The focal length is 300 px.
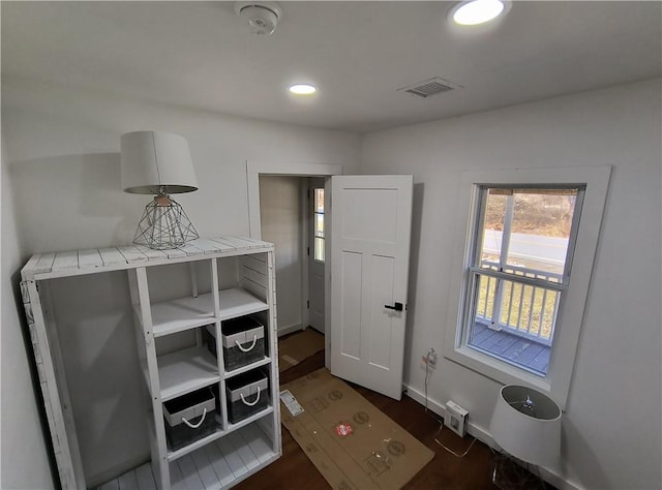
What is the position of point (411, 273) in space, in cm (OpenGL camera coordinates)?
(69, -25, -255)

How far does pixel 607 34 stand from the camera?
3.28 ft

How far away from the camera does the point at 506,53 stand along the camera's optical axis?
1150 mm

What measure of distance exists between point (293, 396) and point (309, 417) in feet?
0.96

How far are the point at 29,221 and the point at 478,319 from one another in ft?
9.75

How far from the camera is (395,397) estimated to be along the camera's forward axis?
263cm

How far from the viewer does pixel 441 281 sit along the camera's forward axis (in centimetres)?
235

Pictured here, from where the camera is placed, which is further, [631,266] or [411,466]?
[411,466]

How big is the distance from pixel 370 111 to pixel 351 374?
2325 millimetres

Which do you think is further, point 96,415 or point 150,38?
point 96,415

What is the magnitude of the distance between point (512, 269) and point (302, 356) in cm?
227

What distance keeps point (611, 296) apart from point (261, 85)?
2137 millimetres

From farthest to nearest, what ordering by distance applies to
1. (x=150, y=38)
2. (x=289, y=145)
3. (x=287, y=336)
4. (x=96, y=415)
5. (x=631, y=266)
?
(x=287, y=336), (x=289, y=145), (x=96, y=415), (x=631, y=266), (x=150, y=38)

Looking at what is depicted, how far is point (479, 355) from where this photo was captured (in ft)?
7.25

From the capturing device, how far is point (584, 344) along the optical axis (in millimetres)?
1682

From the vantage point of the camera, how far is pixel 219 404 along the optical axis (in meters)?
1.84

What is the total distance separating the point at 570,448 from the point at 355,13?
2525 mm

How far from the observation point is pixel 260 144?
2.20 meters

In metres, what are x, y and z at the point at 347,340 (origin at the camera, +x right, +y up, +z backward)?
(0.15, -0.92, -2.84)

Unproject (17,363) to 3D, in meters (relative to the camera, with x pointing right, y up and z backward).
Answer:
(-1.18, -0.45, -1.11)

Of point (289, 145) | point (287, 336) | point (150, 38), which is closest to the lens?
point (150, 38)

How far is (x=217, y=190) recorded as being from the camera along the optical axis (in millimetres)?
2041
